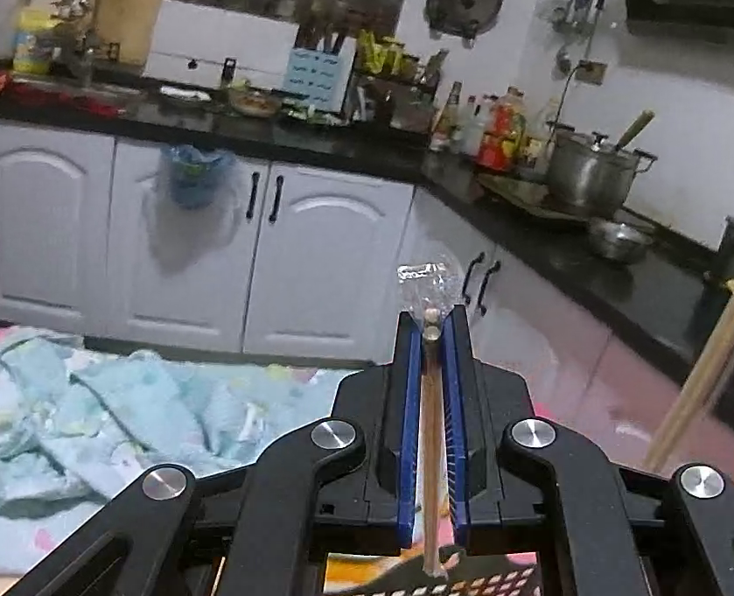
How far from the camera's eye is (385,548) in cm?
7.5

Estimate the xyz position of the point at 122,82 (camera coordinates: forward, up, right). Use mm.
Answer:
(1568, 677, -839)

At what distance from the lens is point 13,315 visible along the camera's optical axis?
1.321m

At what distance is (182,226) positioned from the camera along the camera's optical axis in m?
1.349

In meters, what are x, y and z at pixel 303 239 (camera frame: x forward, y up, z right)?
(1.456, 0.157, -0.174)

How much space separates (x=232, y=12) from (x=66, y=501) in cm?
166.4

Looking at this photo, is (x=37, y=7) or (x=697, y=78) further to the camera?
(x=37, y=7)

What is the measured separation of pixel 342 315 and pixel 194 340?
17.54 inches

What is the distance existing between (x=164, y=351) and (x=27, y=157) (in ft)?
2.166

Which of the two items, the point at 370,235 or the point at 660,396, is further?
the point at 370,235

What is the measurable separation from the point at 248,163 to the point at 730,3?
4.206 ft

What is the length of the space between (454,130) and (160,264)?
1.120 meters

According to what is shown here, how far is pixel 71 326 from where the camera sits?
4.573 feet

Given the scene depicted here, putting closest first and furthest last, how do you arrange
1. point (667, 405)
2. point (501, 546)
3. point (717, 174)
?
point (501, 546)
point (667, 405)
point (717, 174)

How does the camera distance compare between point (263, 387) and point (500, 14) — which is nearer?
point (263, 387)

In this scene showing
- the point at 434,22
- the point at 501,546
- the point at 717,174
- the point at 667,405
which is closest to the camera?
the point at 501,546

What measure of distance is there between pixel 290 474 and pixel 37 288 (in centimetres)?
153.3

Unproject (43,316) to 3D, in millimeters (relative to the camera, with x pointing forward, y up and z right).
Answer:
(1353, -91, -929)

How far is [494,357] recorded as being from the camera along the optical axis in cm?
109.3

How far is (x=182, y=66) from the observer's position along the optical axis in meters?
1.645

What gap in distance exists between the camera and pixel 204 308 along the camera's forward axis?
148.5cm

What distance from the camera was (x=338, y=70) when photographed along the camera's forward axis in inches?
69.96

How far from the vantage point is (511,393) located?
9.3cm
